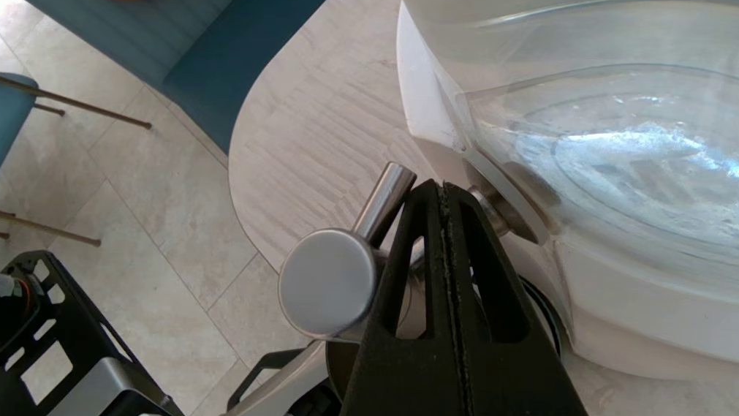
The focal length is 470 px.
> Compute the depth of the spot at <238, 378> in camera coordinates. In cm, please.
131.7 cm
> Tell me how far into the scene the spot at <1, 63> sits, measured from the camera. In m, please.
2.536 m
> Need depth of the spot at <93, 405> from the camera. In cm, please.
51.5 cm
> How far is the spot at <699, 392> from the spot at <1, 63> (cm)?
320.4 cm
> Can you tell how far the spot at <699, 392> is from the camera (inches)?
10.6 in
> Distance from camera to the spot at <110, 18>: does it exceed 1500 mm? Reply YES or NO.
NO
